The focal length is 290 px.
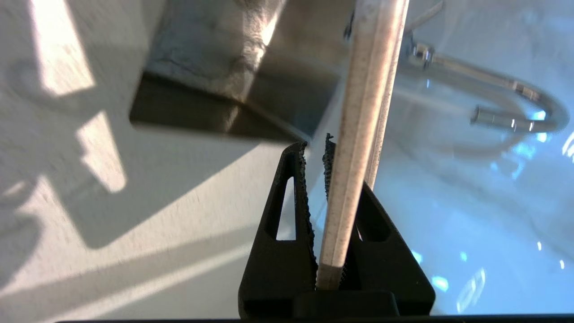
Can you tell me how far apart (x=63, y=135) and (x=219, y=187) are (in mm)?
205

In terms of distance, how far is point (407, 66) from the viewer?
591 millimetres

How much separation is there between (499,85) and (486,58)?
10.5 centimetres

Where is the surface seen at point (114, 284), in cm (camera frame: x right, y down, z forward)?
(-19.1, 13.6, 32.1)

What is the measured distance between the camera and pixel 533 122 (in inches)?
14.13

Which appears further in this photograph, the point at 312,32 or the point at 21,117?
the point at 312,32

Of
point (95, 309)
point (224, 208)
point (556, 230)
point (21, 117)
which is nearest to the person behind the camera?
point (21, 117)

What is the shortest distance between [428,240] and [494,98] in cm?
29.8

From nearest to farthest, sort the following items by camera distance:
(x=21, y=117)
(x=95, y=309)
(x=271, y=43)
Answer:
(x=21, y=117), (x=95, y=309), (x=271, y=43)

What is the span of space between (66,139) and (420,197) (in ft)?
1.950

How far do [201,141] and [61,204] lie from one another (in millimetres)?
140

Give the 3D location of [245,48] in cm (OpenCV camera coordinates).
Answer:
(-8.3, -23.7, 60.7)

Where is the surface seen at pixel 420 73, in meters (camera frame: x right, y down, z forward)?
(0.274, -0.179, 0.583)

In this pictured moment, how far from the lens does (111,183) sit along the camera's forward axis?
26.3 centimetres

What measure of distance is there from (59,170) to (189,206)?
0.532ft

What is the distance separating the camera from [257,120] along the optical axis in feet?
2.097

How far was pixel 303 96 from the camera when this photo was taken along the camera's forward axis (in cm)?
61.9

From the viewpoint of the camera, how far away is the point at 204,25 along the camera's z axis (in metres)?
0.506

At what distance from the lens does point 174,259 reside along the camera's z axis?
14.42 inches

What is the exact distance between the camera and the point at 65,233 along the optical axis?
0.250m

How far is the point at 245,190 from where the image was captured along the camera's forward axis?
0.454 m

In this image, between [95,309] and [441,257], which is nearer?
[95,309]

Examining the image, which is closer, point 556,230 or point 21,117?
point 21,117
